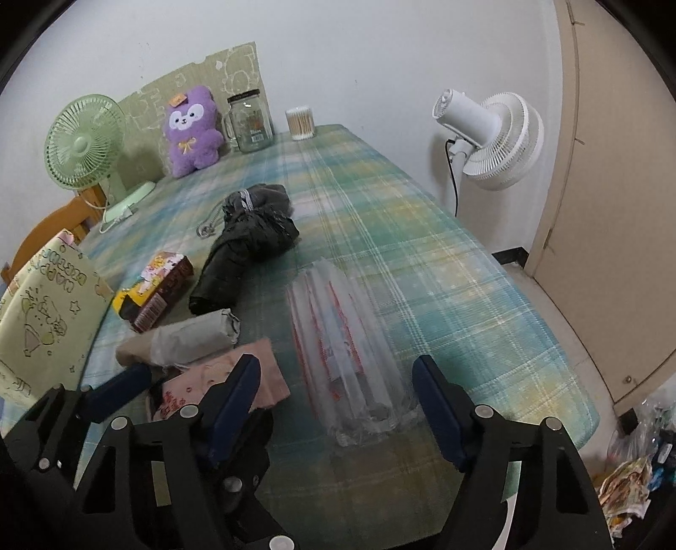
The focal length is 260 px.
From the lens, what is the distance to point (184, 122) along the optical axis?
0.416 meters

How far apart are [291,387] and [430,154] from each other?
783mm

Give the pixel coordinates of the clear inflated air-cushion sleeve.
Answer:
(342,339)

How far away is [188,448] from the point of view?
56 mm

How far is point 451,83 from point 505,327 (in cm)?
76.0

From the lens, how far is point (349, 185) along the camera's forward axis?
276mm

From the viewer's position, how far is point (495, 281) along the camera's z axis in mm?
152

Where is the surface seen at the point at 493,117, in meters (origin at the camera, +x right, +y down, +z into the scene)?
(0.372, -0.410, 0.428)

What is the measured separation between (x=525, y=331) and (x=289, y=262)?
0.559 ft

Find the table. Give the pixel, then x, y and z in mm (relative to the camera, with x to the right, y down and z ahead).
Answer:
(423, 262), at (61, -20, 174)

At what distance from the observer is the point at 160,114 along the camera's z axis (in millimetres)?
435

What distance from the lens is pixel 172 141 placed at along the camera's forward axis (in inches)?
17.15

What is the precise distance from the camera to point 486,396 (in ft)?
0.343

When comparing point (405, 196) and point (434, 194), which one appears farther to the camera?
point (434, 194)

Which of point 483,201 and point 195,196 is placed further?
point 483,201

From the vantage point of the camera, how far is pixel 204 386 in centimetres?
12.0

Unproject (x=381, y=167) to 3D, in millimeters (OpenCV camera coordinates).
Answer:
(60, -161, 308)

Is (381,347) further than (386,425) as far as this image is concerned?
Yes

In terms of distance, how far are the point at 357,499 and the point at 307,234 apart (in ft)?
0.639
